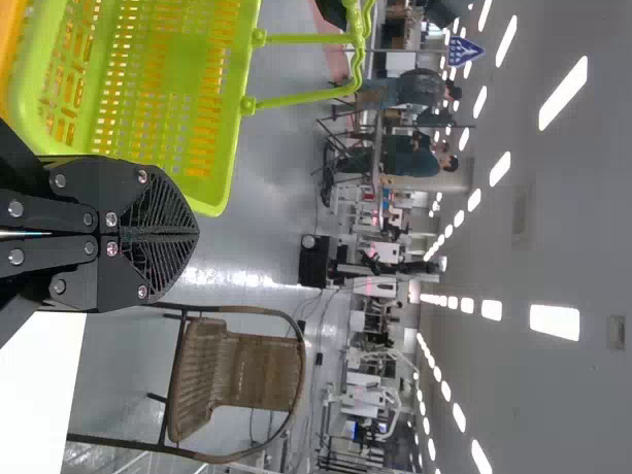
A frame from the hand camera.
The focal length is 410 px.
| the point at (533, 172) z distance from camera (cm) | 492 |
| Euclidean distance the point at (319, 397) to the point at (435, 165) (cm) | 394 |
| measured distance the point at (533, 172) to the point at (414, 221) (cm) | 309 |
| the point at (5, 370) depth (from camera) (cm) | 46 |
